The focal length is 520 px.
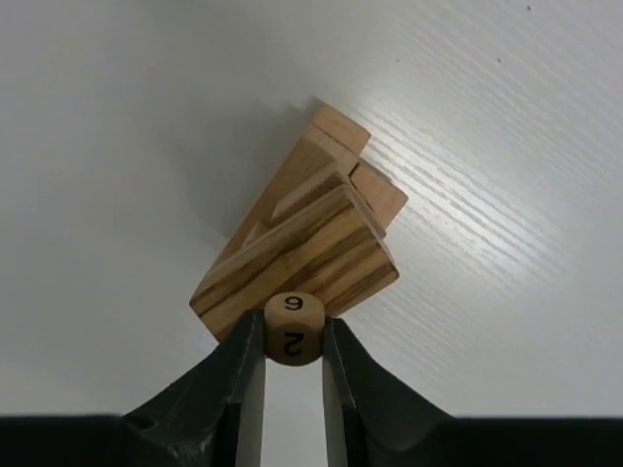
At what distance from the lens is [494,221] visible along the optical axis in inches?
9.48

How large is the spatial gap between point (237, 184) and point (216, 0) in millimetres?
78

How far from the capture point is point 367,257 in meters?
0.15

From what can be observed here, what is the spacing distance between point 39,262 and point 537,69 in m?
0.24

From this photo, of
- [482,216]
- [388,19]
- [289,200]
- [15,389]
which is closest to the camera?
[289,200]

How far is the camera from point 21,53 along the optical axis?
8.80 inches

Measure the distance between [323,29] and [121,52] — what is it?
8.7cm

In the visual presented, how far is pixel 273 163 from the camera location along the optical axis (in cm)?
23.5

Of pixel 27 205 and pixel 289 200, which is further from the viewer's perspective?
pixel 27 205

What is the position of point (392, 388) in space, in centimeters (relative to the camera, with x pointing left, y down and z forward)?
(-1.4, 2.7, 9.0)

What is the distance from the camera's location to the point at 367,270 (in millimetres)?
155

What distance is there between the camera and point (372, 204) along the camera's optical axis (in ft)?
0.69

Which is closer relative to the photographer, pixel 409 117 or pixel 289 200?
pixel 289 200

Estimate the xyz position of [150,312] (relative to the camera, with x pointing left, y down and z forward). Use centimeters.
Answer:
(8.0, 3.9, 25.4)

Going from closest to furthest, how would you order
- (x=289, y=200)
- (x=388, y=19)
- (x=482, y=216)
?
(x=289, y=200) < (x=388, y=19) < (x=482, y=216)

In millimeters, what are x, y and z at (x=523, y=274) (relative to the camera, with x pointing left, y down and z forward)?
(-100, 19, 247)

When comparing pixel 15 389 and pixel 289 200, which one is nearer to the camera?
pixel 289 200

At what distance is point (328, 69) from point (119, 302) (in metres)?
0.15

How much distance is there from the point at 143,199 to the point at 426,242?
133 mm

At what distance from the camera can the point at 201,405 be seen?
8.1 centimetres

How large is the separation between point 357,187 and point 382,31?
68 mm

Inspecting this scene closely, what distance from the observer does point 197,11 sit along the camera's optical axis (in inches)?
8.62

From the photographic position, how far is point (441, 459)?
0.03 metres
